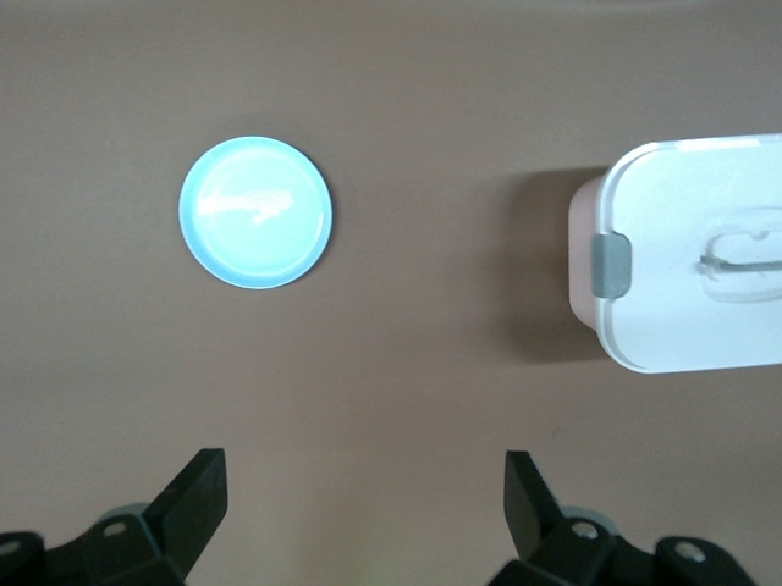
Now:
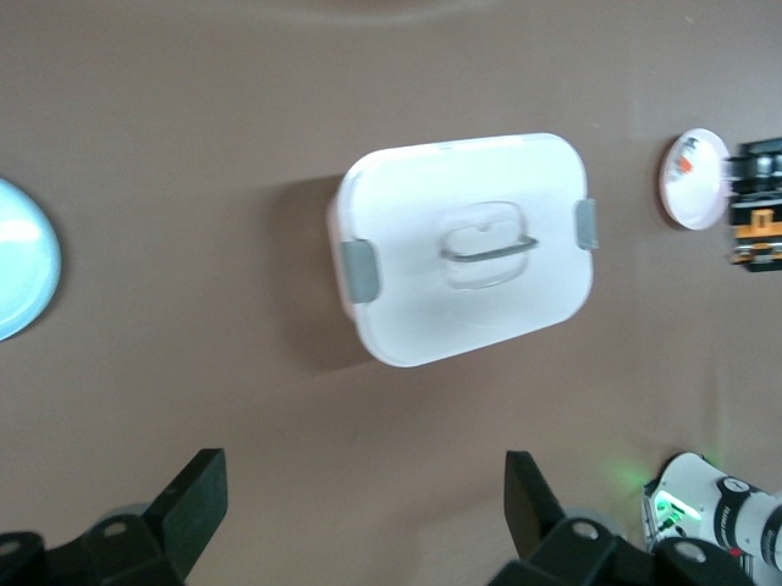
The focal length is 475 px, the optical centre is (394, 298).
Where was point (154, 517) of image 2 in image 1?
on the gripper
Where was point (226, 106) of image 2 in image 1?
[486, 95]
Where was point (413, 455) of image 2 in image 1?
[613, 469]
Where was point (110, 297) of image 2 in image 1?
[362, 262]
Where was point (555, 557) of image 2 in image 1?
on the gripper
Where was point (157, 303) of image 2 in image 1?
[398, 272]
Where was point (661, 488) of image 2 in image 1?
out of view
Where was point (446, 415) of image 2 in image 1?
[657, 435]
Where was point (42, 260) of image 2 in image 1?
[317, 223]
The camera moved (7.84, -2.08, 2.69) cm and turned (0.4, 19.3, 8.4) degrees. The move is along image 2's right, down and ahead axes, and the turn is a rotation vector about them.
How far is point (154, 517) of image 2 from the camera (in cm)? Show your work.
In image 1: it moves with the camera, so can't triangulate
Estimated depth ≈ 11.5 cm
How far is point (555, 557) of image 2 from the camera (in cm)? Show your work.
In image 1: it moves with the camera, so can't triangulate
Estimated depth ≈ 9.5 cm
